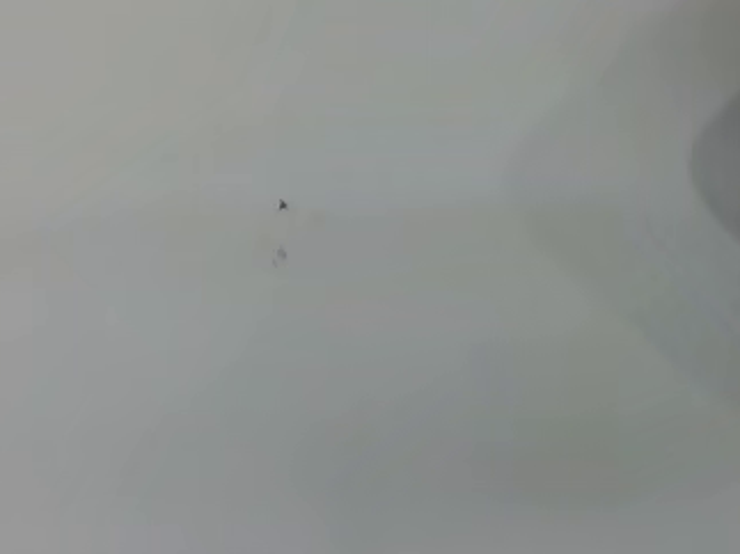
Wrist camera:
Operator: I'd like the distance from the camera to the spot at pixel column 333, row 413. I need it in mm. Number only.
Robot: 466
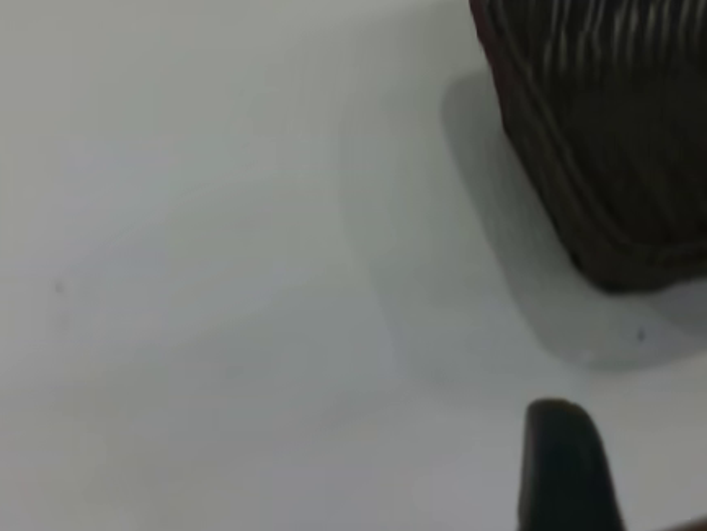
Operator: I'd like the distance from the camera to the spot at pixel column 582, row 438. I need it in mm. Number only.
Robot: 115
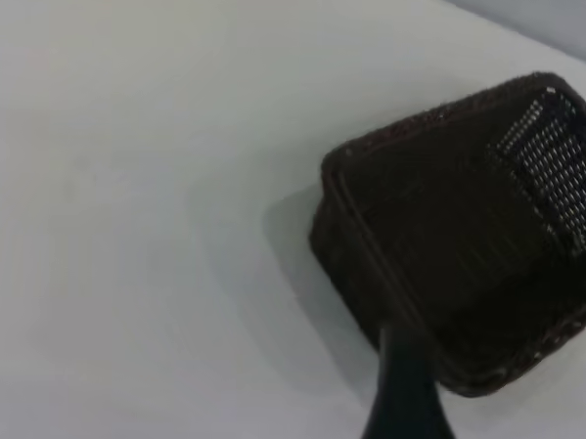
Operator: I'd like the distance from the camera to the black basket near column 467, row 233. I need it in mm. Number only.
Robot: 542
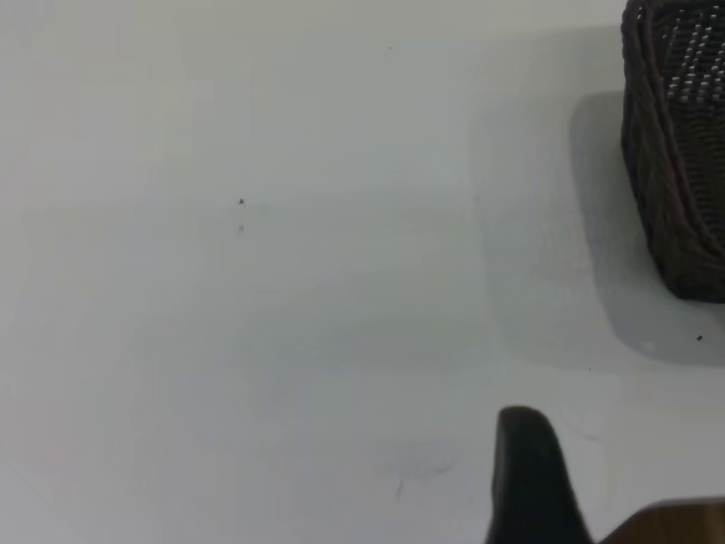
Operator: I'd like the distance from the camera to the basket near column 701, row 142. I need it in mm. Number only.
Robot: 497
